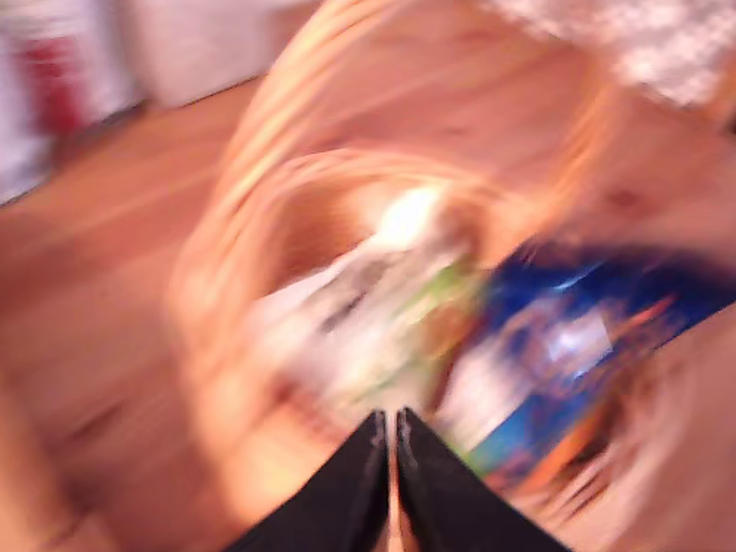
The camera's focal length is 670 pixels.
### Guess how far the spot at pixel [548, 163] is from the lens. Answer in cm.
Approximately 54 cm

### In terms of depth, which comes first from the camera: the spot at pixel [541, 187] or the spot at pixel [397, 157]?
The spot at pixel [397, 157]

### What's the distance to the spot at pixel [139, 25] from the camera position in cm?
Approximately 51 cm

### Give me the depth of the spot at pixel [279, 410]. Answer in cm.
Approximately 25 cm

